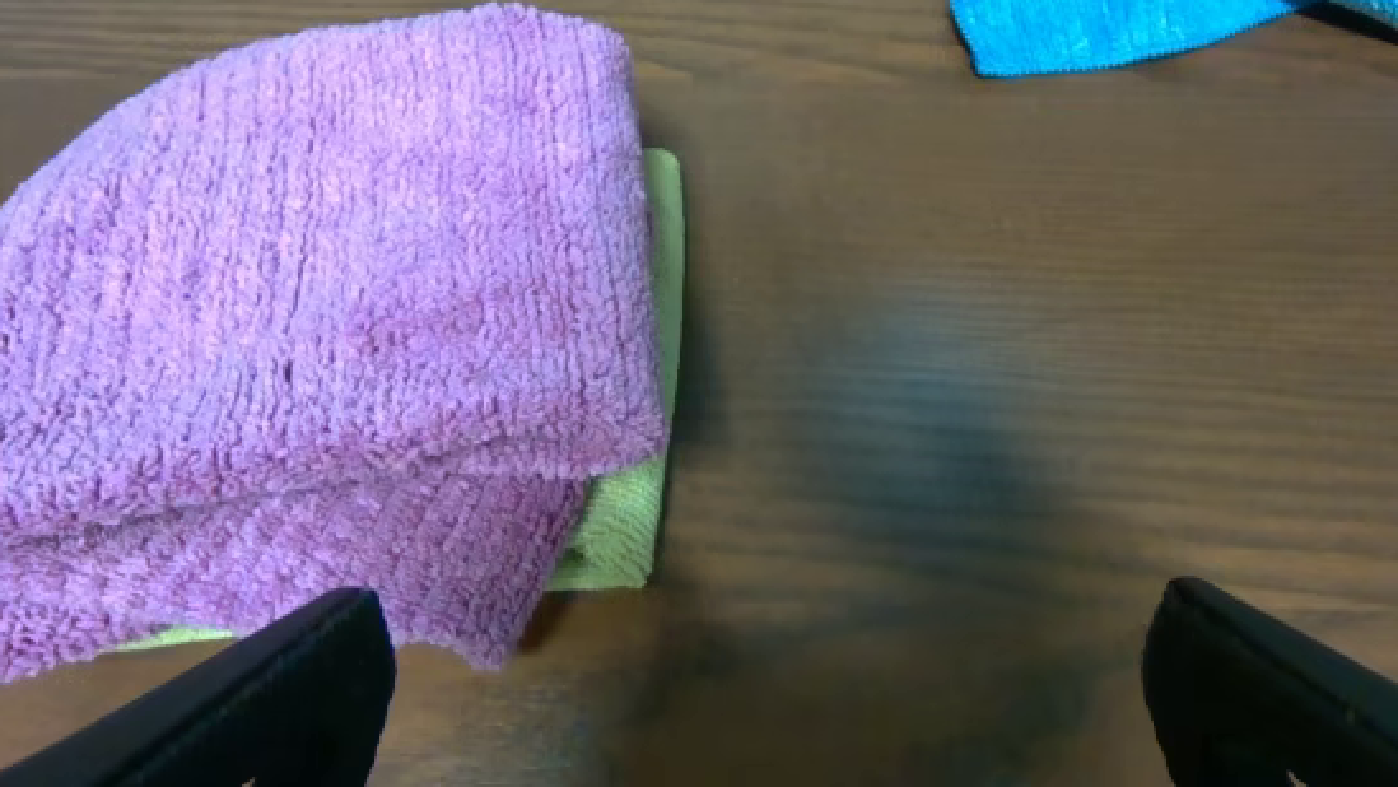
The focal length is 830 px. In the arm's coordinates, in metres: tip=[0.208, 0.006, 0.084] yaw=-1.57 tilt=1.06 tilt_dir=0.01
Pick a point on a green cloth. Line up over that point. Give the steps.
Green cloth: at (607, 561)
Going straight down, the gripper lands at: (748, 745)
Error right in the picture ≈ -0.033 m
Error up in the picture ≈ 0.036 m
Picture right, in the arm's axes = (cos(yaw), sin(yaw)) = (cos(-1.57), sin(-1.57)) = (0.001, -1.000)
Picture up, in the arm's axes = (-sin(yaw), cos(yaw)) = (1.000, 0.001)
Move = error right · picture right + error up · picture up = -0.033 · (0.001, -1.000) + 0.036 · (1.000, 0.001) = (0.036, 0.033) m
Goal = tip + move = (0.208, 0.006) + (0.036, 0.033) = (0.244, 0.039) m
Length of the move = √(0.036² + 0.033²) = 0.049 m
Lined up to begin with (within 0.02 m)? 0.049 ≥ 0.02, so no
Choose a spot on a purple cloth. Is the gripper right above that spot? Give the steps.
Purple cloth: at (296, 388)
Going straight down, the gripper lands at: (748, 745)
Error right in the picture ≈ -0.085 m
Error up in the picture ≈ 0.050 m
Picture right, in the arm's axes = (cos(yaw), sin(yaw)) = (cos(-1.57), sin(-1.57)) = (0.001, -1.000)
Picture up, in the arm's axes = (-sin(yaw), cos(yaw)) = (1.000, 0.001)
Move = error right · picture right + error up · picture up = -0.085 · (0.001, -1.000) + 0.050 · (1.000, 0.001) = (0.050, 0.085) m
Goal = tip + move = (0.208, 0.006) + (0.050, 0.085) = (0.258, 0.091) m
Length of the move = √(0.050² + 0.085²) = 0.099 m
Lined up (within 0.02 m)? 0.099 ≥ 0.02, so no
